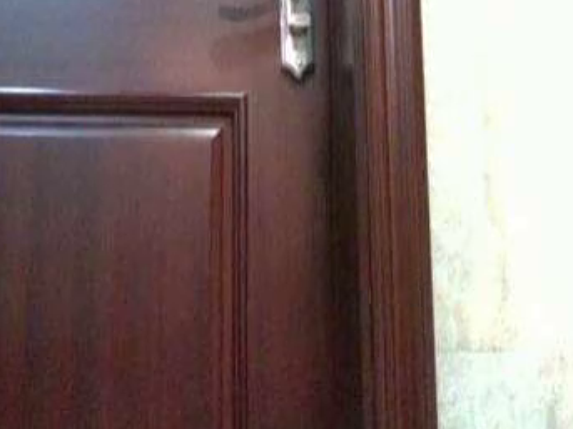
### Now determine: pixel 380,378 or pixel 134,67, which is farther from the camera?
Pixel 134,67

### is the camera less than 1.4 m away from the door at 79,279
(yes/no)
Yes

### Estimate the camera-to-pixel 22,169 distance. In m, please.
0.654 m

